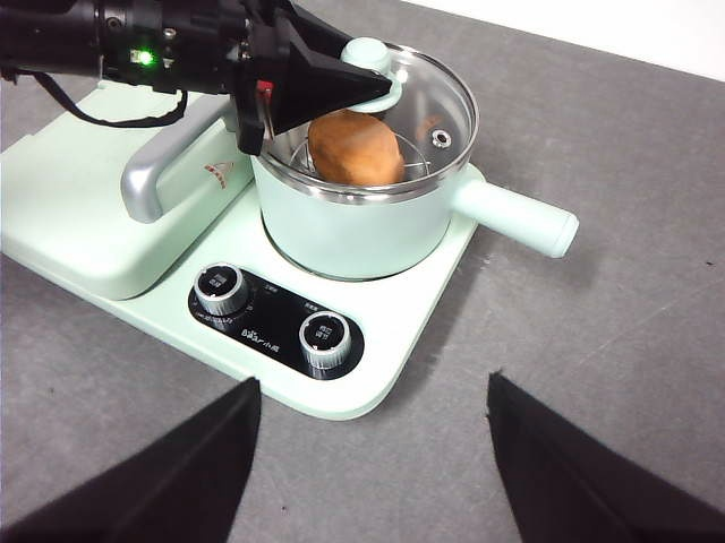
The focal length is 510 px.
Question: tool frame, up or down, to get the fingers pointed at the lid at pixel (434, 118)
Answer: up

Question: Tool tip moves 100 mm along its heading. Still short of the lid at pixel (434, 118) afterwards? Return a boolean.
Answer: True

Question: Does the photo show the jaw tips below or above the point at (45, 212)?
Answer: Below

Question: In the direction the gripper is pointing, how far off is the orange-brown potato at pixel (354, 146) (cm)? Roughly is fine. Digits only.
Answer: 24

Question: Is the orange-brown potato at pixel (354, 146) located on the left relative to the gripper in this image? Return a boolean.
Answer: True

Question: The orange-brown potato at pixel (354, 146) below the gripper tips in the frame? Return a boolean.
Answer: False

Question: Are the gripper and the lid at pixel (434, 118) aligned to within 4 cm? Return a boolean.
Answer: False

